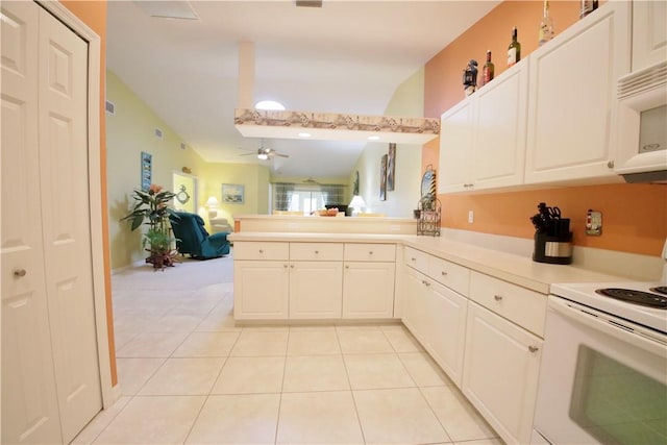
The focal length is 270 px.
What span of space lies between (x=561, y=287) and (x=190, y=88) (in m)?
5.61

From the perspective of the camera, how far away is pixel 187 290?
366 cm

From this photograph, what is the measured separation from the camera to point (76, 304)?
1308 millimetres

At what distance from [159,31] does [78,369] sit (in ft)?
11.1

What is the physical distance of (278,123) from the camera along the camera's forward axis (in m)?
2.80

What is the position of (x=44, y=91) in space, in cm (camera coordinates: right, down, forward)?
(-120, -54, 113)

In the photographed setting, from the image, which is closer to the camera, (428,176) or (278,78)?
(428,176)

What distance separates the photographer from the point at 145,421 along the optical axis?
56.3 inches

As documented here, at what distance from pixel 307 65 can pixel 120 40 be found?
2360 mm

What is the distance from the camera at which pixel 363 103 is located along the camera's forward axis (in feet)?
16.8

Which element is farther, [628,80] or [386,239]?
[386,239]

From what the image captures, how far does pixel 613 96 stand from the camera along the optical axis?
3.60 ft

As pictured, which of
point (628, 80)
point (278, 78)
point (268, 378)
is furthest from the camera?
point (278, 78)

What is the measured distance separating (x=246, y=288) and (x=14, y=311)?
153cm

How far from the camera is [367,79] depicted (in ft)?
13.1

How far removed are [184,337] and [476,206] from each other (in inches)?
109

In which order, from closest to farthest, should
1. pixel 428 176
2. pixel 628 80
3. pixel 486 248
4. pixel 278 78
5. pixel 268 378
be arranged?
pixel 628 80, pixel 268 378, pixel 486 248, pixel 428 176, pixel 278 78

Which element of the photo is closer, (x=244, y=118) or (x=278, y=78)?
(x=244, y=118)

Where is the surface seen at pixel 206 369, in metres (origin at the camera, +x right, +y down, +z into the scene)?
(-0.88, 1.02, 1.90)

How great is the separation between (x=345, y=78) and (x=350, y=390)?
3871 millimetres

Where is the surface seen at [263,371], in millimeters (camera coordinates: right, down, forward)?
(-487, 1031, 1888)

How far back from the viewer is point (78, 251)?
4.31 feet

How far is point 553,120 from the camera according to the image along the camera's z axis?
4.46 ft
